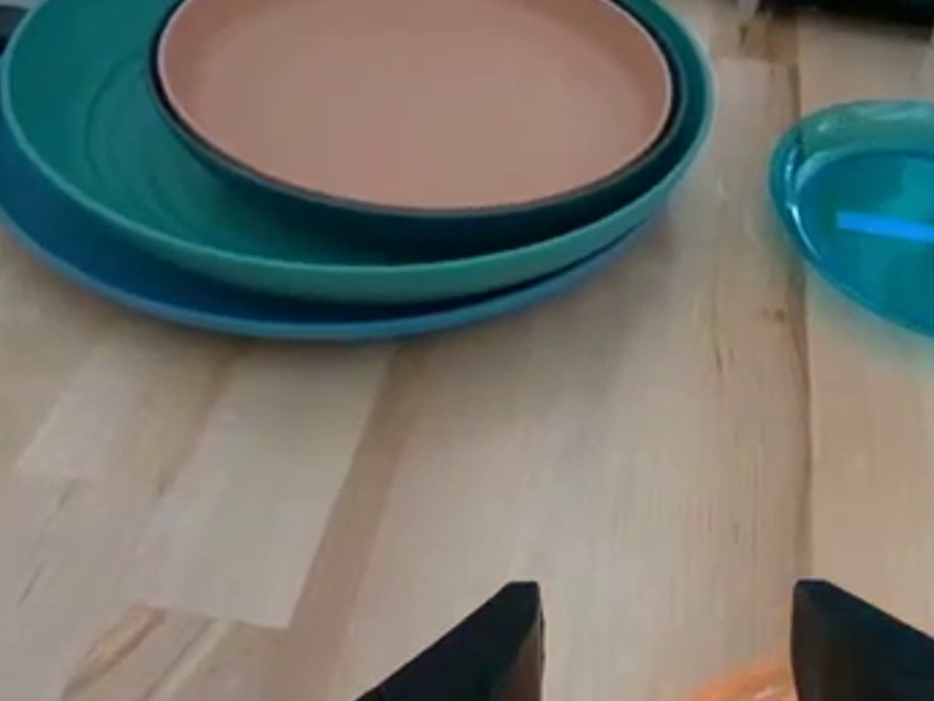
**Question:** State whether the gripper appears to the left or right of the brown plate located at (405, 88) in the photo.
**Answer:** right

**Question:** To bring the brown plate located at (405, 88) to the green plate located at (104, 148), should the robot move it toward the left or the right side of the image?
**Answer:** left

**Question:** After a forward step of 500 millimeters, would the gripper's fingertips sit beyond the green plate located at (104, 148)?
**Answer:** yes

